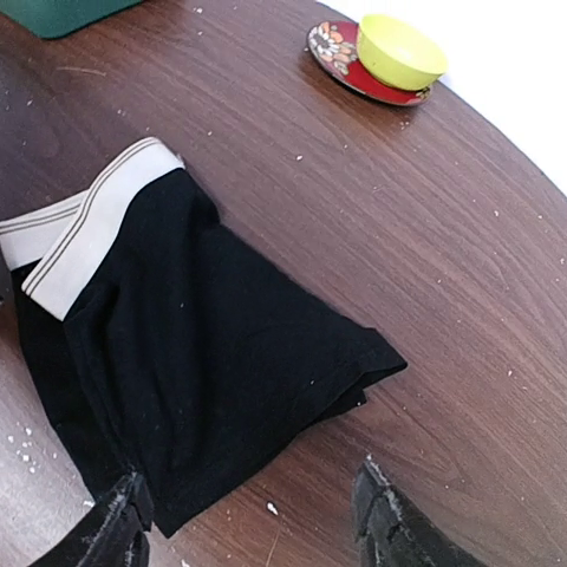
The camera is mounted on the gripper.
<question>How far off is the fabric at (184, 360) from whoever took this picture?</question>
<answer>24.1 cm</answer>
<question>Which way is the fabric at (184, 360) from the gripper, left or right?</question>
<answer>Left</answer>
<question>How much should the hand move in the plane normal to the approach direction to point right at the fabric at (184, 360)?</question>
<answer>4.0 cm to the left, 5.5 cm down</answer>
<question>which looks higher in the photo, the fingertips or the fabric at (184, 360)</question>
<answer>The fabric at (184, 360)</answer>
